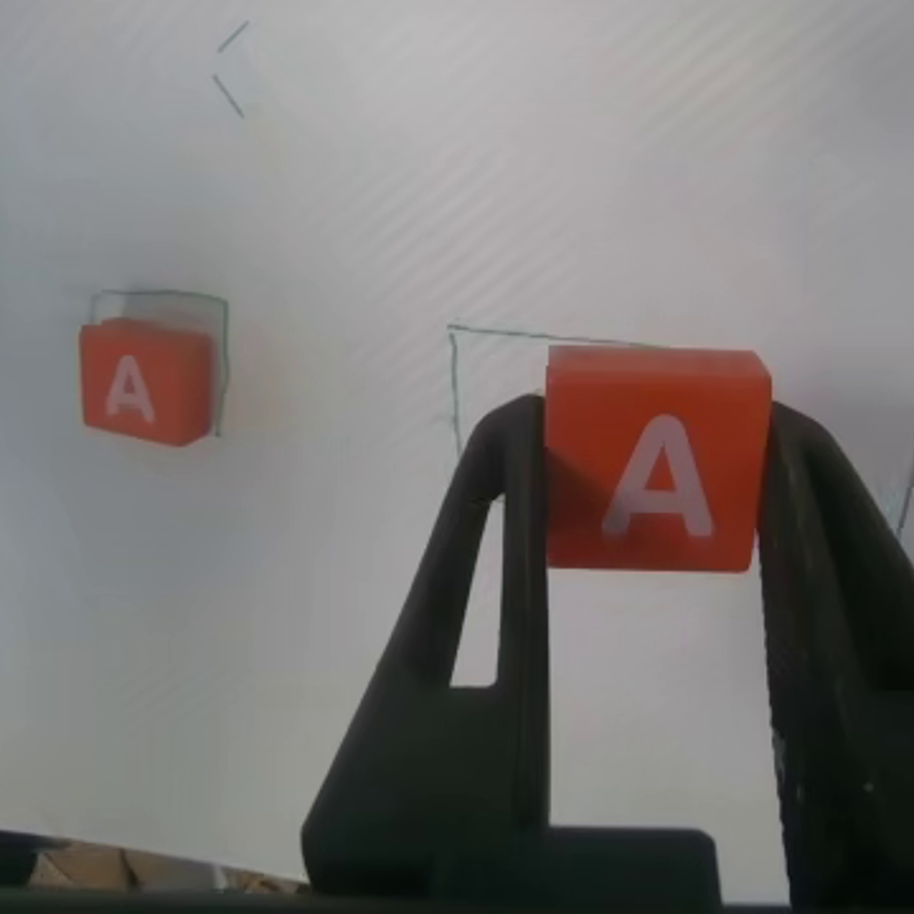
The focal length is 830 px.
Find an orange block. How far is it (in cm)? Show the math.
Pixel: (653, 410)
Edges: (549, 455), (762, 462)
Size in the image = √((762 - 549)² + (462 - 455)²) = 213 px
Actual size ≈ 2.9 cm
Distance = focal length · actual size / size in the image = 830 · 2.9 / 213 = 11.3 cm
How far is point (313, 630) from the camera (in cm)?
25.6
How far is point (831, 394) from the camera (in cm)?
20.7
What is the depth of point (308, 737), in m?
0.269
